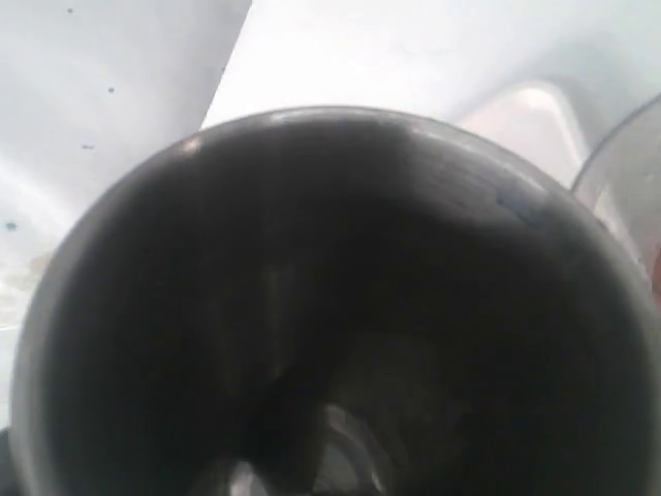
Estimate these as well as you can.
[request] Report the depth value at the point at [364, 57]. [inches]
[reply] Roughly 17.5 in.
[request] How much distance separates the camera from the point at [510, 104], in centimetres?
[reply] Roughly 32.6 cm.
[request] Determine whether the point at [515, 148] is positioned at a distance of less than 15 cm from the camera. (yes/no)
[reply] No.
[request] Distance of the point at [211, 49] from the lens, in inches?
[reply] Roughly 23.5 in.
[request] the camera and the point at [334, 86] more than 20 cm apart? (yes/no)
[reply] Yes.
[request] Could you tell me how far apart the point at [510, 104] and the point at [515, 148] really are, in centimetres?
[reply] Roughly 2.9 cm.
